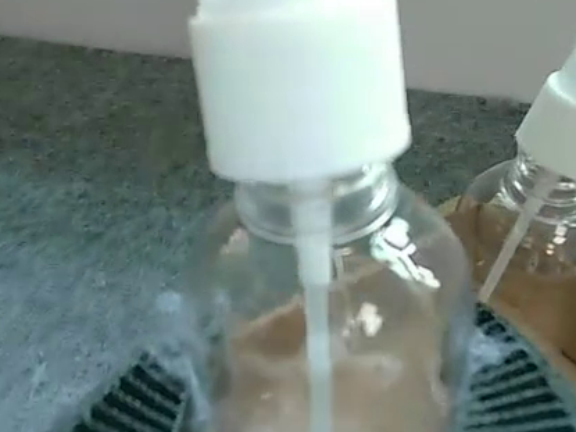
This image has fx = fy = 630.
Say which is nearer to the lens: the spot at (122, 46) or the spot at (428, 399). The spot at (428, 399).
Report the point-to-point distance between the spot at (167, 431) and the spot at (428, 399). Approximately 1.7 inches.
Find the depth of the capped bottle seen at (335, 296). Approximately 3.8 inches.
